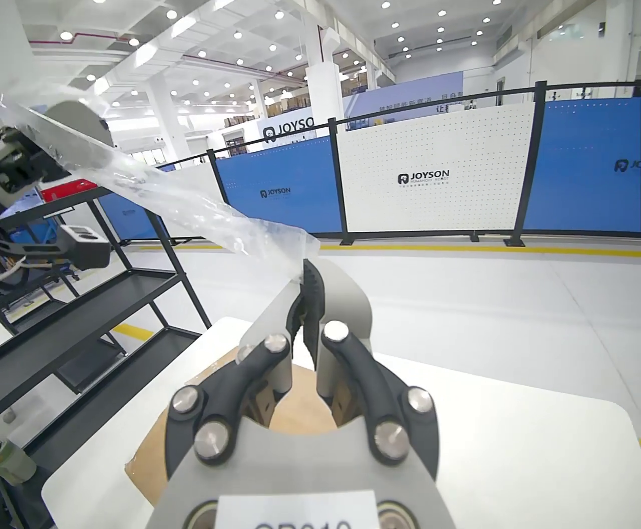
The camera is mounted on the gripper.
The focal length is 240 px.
(1) How far from the camera would you say point <475, 149> is?
Solution: 1.77 m.
(2) Measure the straight-line distance from the white table near <501, 425> to the closed cardboard box near <150, 450>.
Solution: 0.55 m.
(3) Find the distance between the black shelf rack near <100, 310> and the camera.
Solution: 0.76 m.
(4) Tell me: the closed cardboard box near <150, 450> or the white table near <501, 425>, which is nearer the camera?
Solution: The closed cardboard box.
(5) What's the range from the camera to point <393, 333>?
Solution: 1.33 m.
(6) I'd like the distance from the camera to point <367, 249>.
Solution: 2.26 m.
(7) Need depth of point <507, 262> from the camera.
Solution: 1.72 m.
(8) Calculate the distance from the black shelf rack near <100, 310> to point <135, 230>.
Solution: 3.39 m.
